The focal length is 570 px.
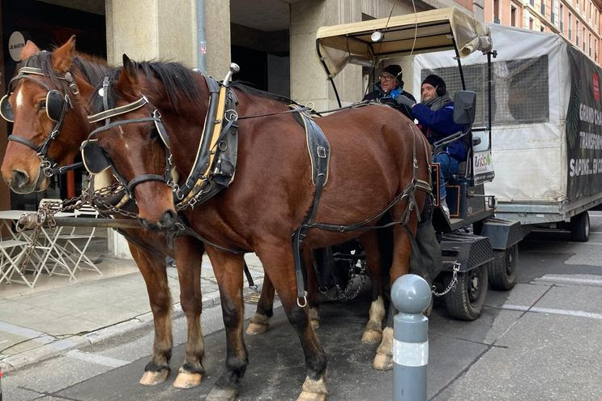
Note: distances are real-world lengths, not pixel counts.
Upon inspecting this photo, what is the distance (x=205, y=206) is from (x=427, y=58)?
239 inches

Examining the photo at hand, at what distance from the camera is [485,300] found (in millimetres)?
6293

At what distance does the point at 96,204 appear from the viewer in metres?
3.61

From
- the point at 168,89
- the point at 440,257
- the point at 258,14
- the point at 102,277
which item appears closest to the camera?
the point at 168,89

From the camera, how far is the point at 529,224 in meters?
7.89

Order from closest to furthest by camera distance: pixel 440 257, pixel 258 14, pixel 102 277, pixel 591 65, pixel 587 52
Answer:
pixel 440 257 < pixel 102 277 < pixel 591 65 < pixel 258 14 < pixel 587 52

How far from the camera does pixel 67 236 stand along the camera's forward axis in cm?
745

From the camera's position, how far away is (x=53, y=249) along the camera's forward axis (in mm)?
7579

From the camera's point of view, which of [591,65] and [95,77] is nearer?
[95,77]

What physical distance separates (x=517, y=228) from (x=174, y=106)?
474 cm

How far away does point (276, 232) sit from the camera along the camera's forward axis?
3494mm

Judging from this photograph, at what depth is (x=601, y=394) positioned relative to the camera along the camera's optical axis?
147 inches

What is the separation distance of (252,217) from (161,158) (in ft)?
2.17

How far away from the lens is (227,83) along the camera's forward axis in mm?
3705

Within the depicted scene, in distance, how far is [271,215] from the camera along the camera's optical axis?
137 inches

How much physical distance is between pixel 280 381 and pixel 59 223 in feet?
6.12

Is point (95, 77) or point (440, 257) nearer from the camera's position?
point (95, 77)

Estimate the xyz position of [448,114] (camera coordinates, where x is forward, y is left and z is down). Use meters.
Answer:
(5.41, -1.43, -0.83)

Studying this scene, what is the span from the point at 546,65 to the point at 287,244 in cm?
589

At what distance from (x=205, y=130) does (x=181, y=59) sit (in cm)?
513

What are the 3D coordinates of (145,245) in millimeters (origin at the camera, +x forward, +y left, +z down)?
(4002, 1086, 317)

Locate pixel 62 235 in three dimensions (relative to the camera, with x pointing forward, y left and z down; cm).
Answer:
(777, 321, 47)

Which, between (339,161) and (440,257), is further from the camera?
(440,257)
